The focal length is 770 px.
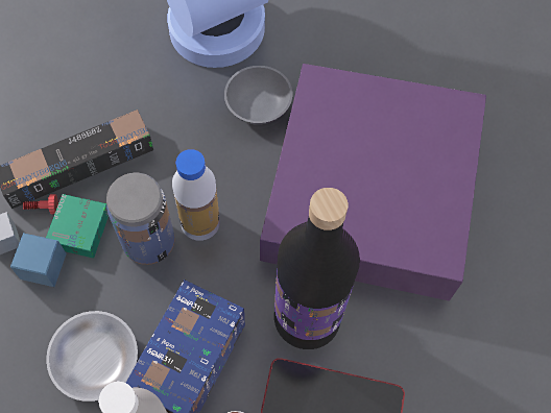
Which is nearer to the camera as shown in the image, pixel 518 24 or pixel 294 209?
pixel 294 209

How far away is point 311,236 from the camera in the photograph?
0.653 m

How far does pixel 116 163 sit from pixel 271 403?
1.168 ft

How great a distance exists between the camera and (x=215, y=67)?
1.033 metres

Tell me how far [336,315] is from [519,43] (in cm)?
50.2

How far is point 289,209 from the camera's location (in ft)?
2.880

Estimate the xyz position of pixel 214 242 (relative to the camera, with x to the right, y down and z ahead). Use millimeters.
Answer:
(-74, 43, 929)

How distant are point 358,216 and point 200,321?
21.3cm

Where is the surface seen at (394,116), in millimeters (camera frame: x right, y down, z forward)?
(141, -107, 933)

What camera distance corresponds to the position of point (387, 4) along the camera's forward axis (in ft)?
3.567

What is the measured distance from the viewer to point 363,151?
2.990 ft

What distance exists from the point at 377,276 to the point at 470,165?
167 mm

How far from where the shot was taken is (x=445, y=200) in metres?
0.886

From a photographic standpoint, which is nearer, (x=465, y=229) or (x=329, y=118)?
(x=465, y=229)

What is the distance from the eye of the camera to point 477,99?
945 millimetres

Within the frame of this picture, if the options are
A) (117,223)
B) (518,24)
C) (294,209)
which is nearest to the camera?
(117,223)

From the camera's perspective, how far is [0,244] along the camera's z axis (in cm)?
89.5

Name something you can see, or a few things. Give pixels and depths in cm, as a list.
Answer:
- bottle (195,196): 82.8 cm
- block (39,260): 86.8 cm
- bolt (43,204): 92.8 cm
- bowl (258,94): 101.6 cm
